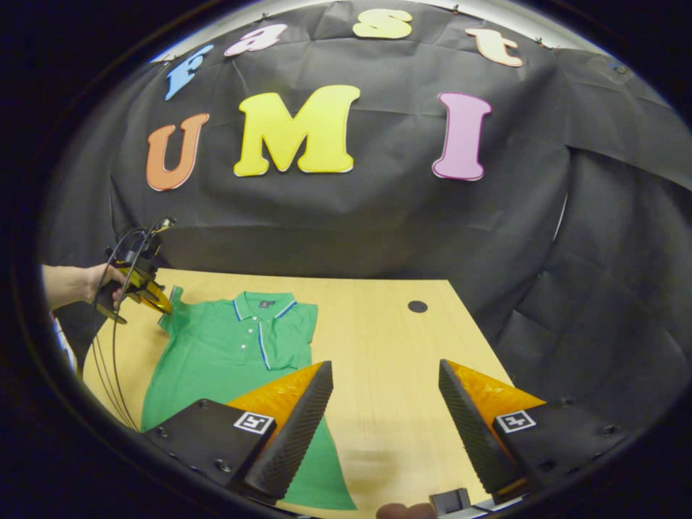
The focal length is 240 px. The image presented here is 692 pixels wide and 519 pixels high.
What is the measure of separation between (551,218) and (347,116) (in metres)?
0.734

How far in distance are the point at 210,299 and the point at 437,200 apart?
2.406ft

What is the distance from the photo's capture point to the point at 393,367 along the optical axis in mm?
391

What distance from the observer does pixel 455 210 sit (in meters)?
0.592

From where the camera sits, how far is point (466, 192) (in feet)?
1.837

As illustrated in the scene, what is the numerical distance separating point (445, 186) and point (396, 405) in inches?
23.50

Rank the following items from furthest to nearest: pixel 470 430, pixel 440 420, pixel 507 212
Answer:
pixel 507 212 > pixel 440 420 > pixel 470 430

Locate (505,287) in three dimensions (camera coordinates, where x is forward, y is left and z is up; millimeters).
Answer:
(689, -572, -113)

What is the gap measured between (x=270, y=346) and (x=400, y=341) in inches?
10.94

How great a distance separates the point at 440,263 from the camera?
685 millimetres

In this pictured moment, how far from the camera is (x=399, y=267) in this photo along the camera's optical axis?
704 millimetres

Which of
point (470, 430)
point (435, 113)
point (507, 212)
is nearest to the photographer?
point (470, 430)

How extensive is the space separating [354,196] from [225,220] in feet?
1.347

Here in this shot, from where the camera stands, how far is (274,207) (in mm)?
634

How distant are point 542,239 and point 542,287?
20.4 centimetres

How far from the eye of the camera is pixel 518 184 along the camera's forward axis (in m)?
0.516

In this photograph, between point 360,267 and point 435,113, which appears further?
point 360,267

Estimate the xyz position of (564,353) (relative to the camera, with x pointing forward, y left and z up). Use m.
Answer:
(0.459, -0.734, -0.373)

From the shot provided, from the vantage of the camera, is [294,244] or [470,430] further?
[294,244]

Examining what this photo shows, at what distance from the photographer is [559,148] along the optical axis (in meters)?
0.413

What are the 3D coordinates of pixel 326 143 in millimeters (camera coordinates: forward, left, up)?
(543, 64, 344)

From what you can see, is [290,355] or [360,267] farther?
[360,267]

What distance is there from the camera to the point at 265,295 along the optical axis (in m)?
0.625
